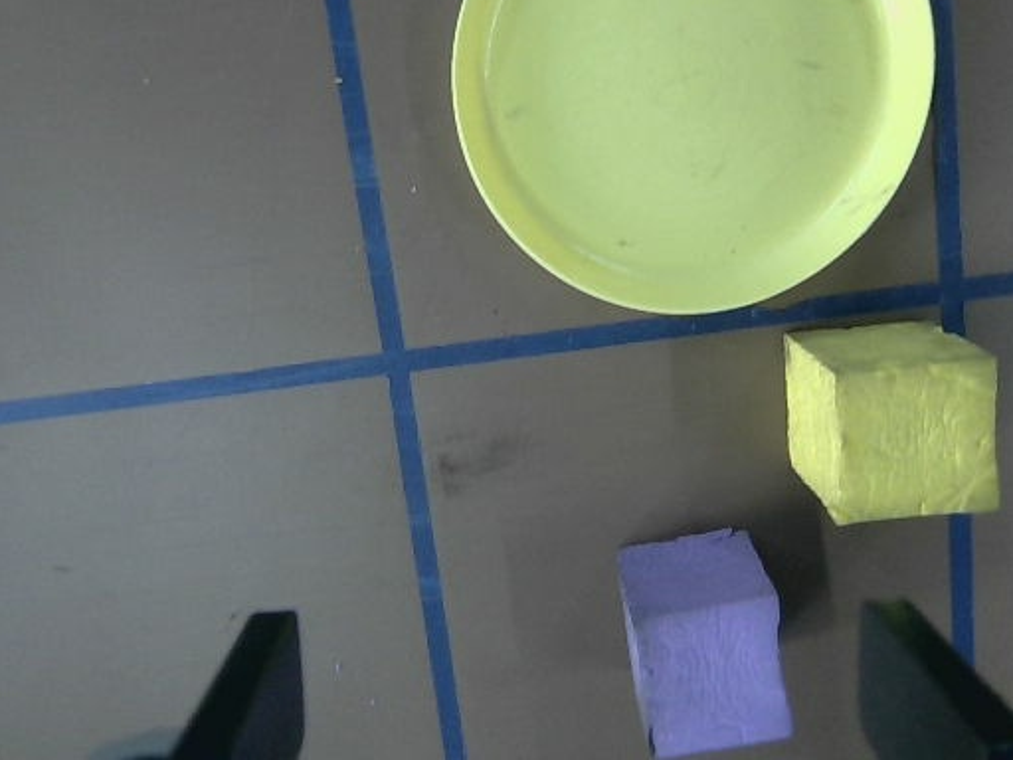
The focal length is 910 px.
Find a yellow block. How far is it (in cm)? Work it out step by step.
Location: (891, 422)
Opposite edges: (785, 431), (996, 413)
Size in pixels = √((996 - 785)² + (431 - 413)²) = 212 px
Real size ≈ 8.3 cm
Depth = focal length · real size / size in pixels = 910 · 8.3 / 212 = 35.6 cm
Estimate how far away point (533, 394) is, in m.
0.397
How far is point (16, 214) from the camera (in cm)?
38.6
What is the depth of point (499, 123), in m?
0.372
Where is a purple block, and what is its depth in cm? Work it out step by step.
Location: (707, 644)
Opposite edges: (630, 654), (779, 631)
Size in pixels = √((779 - 630)² + (654 - 631)²) = 151 px
Real size ≈ 5.9 cm
Depth = focal length · real size / size in pixels = 910 · 5.9 / 151 = 35.6 cm
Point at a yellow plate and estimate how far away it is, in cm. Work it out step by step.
Location: (693, 56)
Opposite edges: (452, 65), (932, 65)
Size in pixels = 932 - 452 = 480 px
Real size ≈ 18.6 cm
Depth = focal length · real size / size in pixels = 910 · 18.6 / 480 = 35.3 cm
